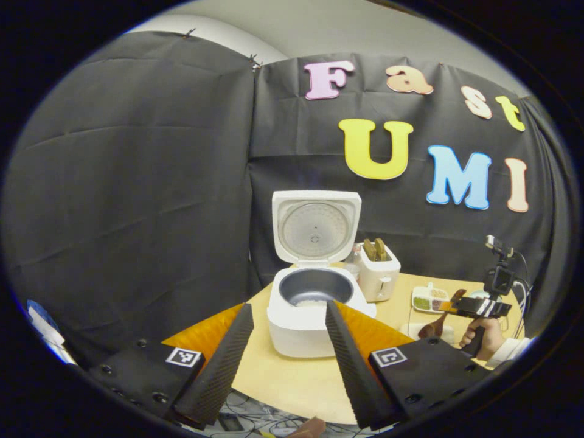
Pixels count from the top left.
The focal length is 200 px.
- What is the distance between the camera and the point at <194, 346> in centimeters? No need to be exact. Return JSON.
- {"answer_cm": 7}
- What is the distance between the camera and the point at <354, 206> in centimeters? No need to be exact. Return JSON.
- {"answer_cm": 55}
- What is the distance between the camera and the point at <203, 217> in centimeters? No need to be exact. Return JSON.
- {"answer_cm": 89}
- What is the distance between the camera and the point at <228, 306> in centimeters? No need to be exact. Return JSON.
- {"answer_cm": 105}
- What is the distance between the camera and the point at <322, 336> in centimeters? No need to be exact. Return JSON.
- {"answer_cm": 33}
